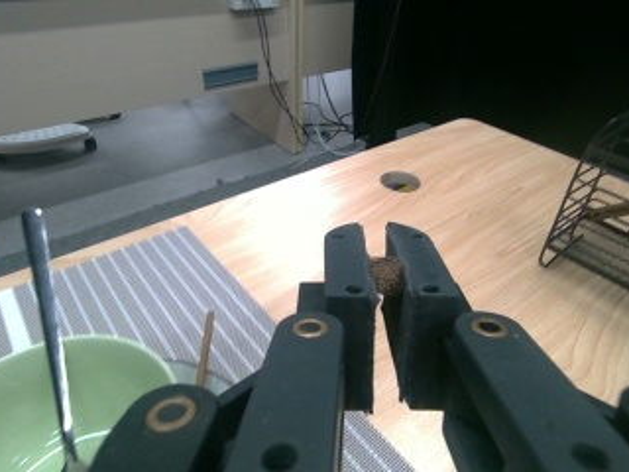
How far from the camera would you say the point at [480, 236] is?
[1] 233 mm
[2] 431 mm
Answer: [2]
Check which of the point at [569, 319] and the point at [136, 32] is farther from the camera.
[1] the point at [569, 319]
[2] the point at [136, 32]
Answer: [2]
What depth does the camera see the point at [254, 174] at?
[1] 1707 mm
[2] 972 mm
Answer: [1]
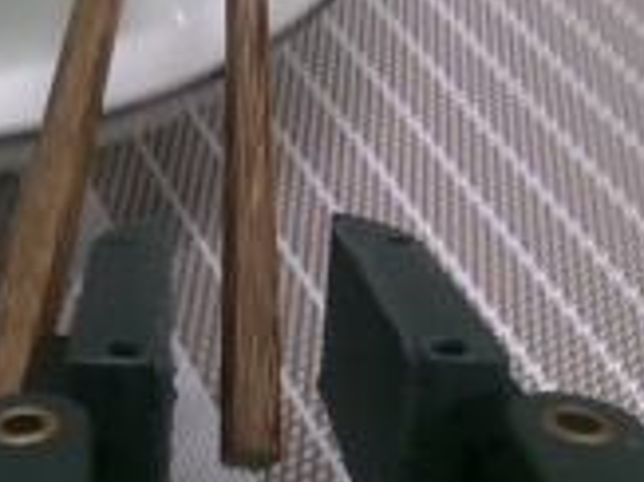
How far from the camera would you say the point at [476, 5] is?
[1] 197 mm
[2] 283 mm
Answer: [1]
Check which of the point at [566, 120] and the point at [314, 325] is farther from the camera.
[1] the point at [566, 120]
[2] the point at [314, 325]
Answer: [1]
What depth does the camera see the point at [140, 401] at?
[1] 73 mm
[2] 161 mm
Answer: [1]
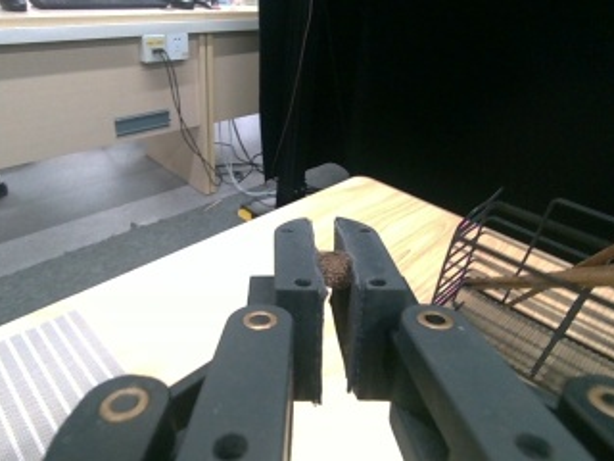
How far from the camera would you say the point at [271, 98] is?
[1] 748 mm
[2] 1497 mm
Answer: [2]
Check which of the point at [300, 181] and the point at [332, 344] is farther from the camera.
[1] the point at [332, 344]
[2] the point at [300, 181]
Answer: [2]
What depth does the camera see the point at [338, 166] at?
[1] 1953 mm
[2] 6099 mm
[3] 3451 mm
[4] 1105 mm
Answer: [1]
